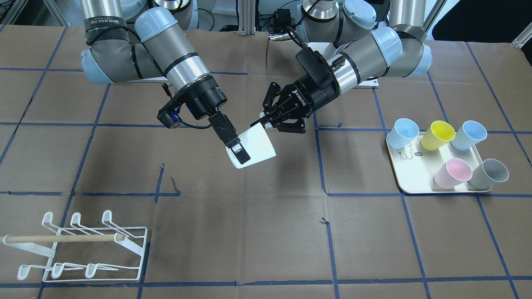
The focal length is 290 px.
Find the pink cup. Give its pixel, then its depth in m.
(455, 171), 0.881 m
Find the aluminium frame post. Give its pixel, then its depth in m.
(247, 8), 1.094 m
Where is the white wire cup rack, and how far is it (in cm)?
(62, 249), 74.9 cm
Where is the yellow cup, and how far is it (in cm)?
(439, 133), 94.0 cm
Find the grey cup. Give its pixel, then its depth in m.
(491, 172), 0.883 m
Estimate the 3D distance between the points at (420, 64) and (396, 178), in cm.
37.0
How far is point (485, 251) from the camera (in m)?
0.803
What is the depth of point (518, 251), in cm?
80.7
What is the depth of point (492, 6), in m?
2.003
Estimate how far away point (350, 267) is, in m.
0.766
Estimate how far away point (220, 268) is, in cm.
74.7
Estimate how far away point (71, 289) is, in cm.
70.7
